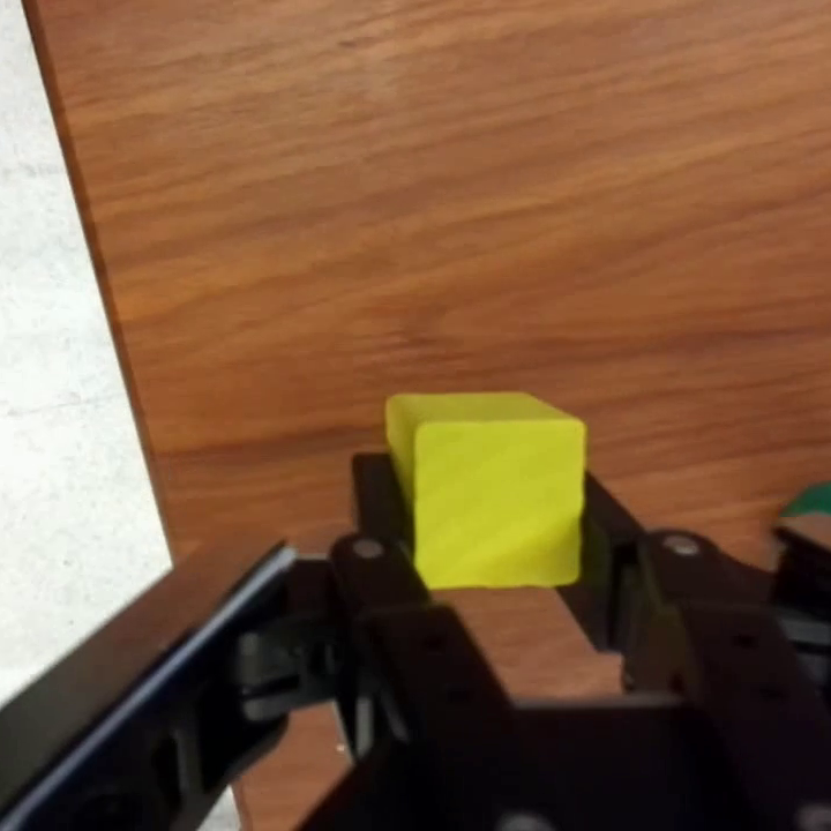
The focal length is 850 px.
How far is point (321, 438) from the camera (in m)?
0.225
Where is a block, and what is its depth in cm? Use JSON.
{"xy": [486, 446], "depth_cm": 14.3}
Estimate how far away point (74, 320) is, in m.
0.939
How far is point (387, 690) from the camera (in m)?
0.091
